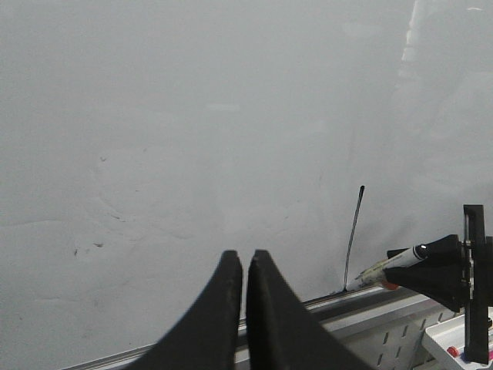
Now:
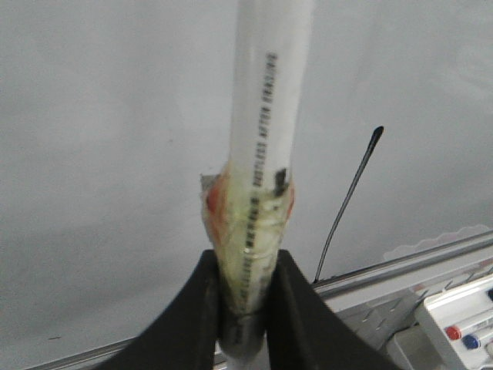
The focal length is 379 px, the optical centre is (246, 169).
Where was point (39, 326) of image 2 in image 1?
hidden
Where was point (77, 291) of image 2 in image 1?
hidden
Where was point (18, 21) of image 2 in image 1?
[232, 148]
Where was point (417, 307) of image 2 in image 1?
[422, 337]
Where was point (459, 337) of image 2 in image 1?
[457, 354]
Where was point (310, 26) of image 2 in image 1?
[325, 142]
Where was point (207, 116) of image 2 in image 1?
[287, 181]
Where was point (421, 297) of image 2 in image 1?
[422, 327]
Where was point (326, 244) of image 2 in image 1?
[346, 263]
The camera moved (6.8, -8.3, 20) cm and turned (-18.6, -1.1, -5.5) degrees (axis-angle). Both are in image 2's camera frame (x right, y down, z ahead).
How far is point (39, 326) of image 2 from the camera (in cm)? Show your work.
In image 1: hidden, so can't triangulate
Depth by eye ≈ 21.0 cm
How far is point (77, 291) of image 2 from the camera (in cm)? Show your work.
In image 1: hidden, so can't triangulate
Depth by eye ≈ 20.3 cm
